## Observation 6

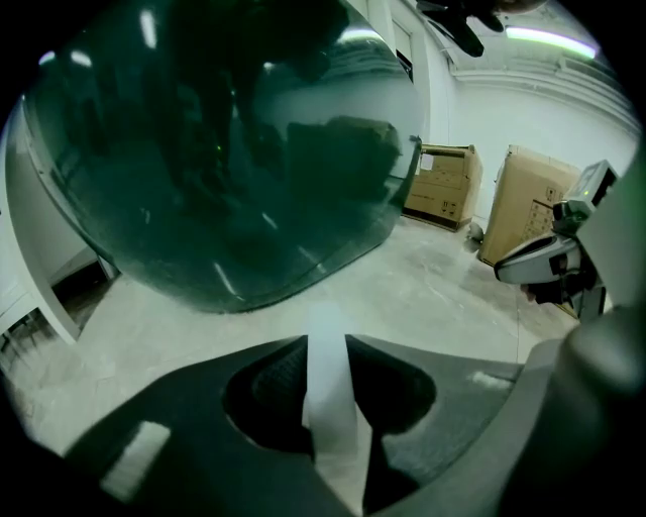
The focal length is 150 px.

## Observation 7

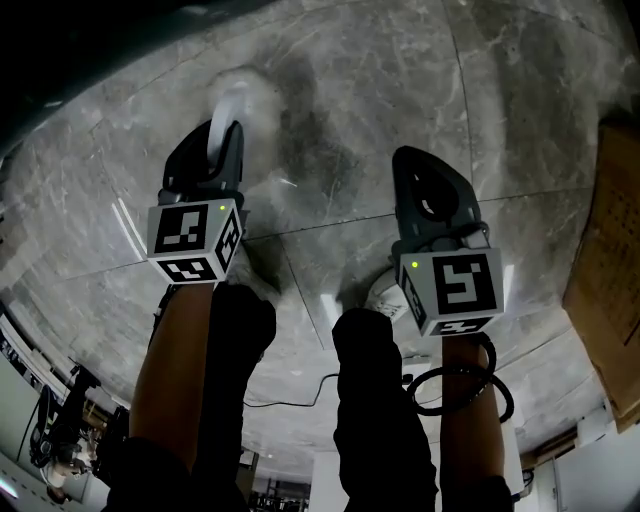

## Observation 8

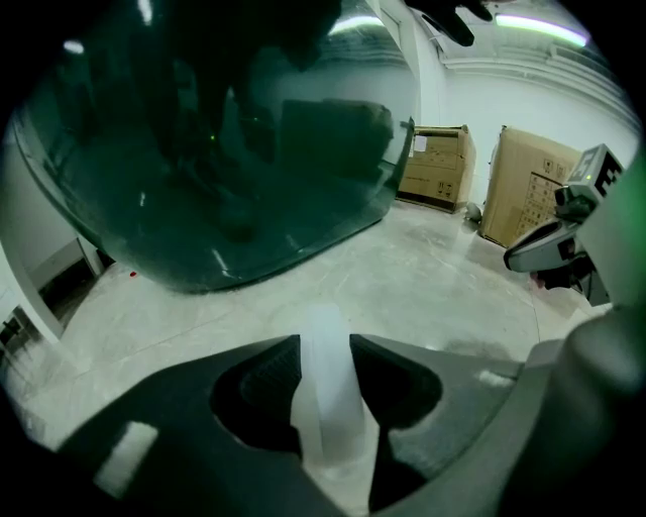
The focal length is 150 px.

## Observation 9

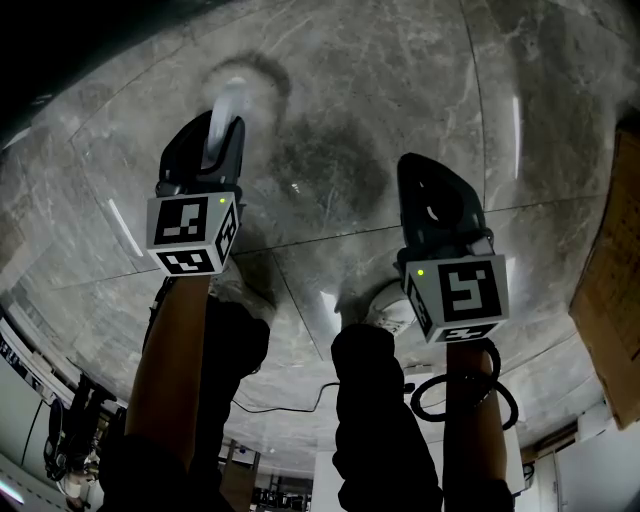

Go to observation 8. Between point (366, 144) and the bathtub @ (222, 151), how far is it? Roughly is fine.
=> roughly 10 inches
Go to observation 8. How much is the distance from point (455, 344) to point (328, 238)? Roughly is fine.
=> roughly 11 inches
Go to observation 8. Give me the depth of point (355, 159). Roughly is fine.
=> Roughly 10 inches.
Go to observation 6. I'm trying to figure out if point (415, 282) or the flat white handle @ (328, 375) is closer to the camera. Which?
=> The flat white handle @ (328, 375) is closest.
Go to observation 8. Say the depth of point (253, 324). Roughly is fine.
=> Around 7 inches.
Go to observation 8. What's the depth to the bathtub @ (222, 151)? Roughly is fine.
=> I'd say 4 inches.
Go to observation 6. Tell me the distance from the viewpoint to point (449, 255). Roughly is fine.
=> 20 inches, roughly.
